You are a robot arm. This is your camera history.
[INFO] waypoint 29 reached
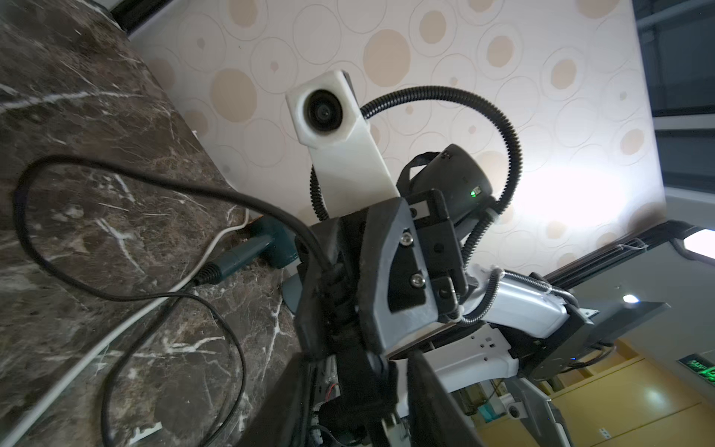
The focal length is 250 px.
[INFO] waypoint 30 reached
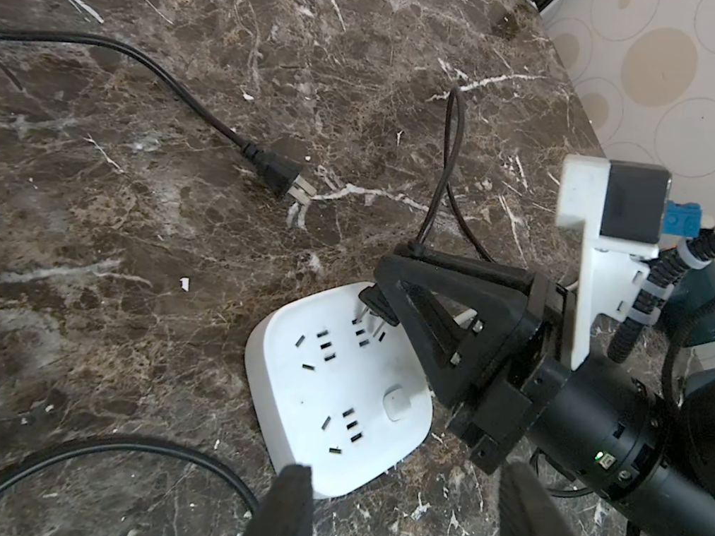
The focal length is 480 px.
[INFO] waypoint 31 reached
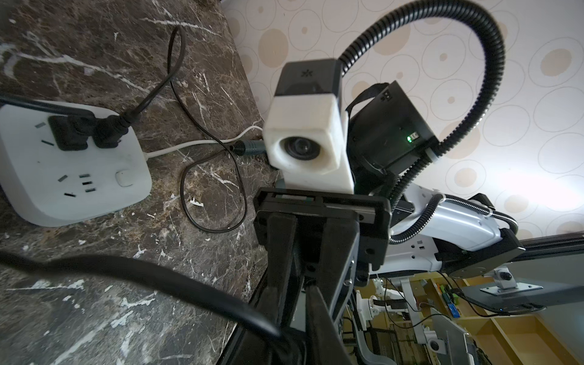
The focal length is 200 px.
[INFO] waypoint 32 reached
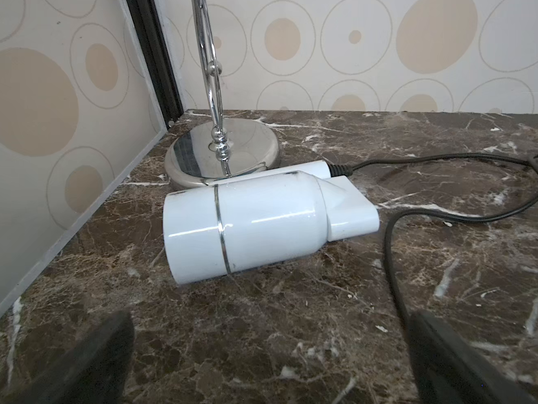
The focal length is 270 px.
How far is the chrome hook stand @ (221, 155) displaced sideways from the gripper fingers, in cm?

5.9 cm to the left

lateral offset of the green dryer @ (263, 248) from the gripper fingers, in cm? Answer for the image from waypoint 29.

17.4 cm to the left

